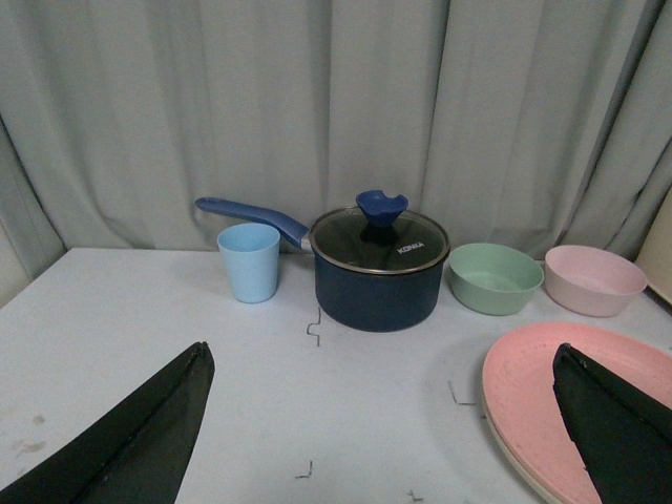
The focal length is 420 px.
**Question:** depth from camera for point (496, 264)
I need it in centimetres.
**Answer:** About 59.7 centimetres

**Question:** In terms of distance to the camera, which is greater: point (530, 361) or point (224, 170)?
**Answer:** Point (224, 170)

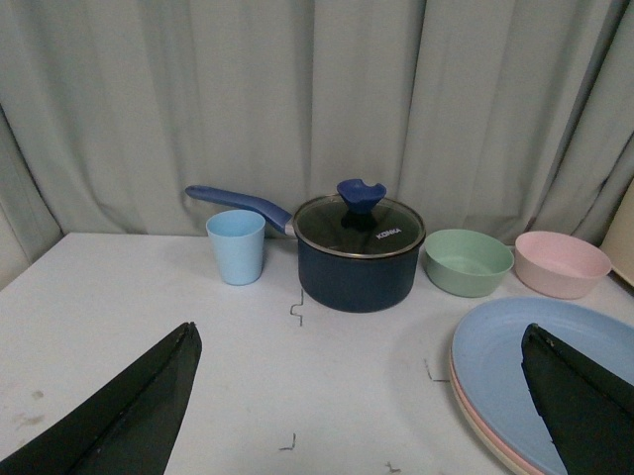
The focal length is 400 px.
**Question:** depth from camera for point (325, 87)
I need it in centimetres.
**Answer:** About 49.3 centimetres

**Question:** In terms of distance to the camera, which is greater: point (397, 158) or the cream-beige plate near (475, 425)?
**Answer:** Point (397, 158)

